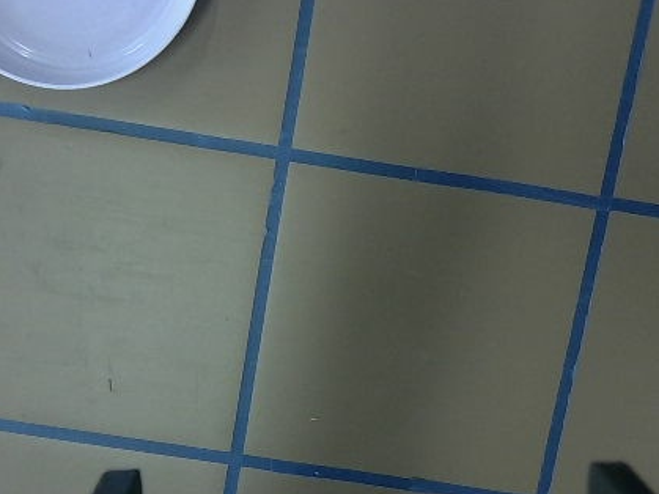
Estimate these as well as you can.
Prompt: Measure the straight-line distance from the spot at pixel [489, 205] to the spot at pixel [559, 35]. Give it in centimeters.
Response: 13.2 cm.

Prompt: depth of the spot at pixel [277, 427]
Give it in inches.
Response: 22.3 in.

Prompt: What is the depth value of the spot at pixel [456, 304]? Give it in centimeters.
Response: 55.5 cm.

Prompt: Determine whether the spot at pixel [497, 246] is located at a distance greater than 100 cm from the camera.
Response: No.

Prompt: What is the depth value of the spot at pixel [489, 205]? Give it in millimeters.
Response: 543 mm.

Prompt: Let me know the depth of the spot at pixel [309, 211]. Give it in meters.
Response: 0.540 m.

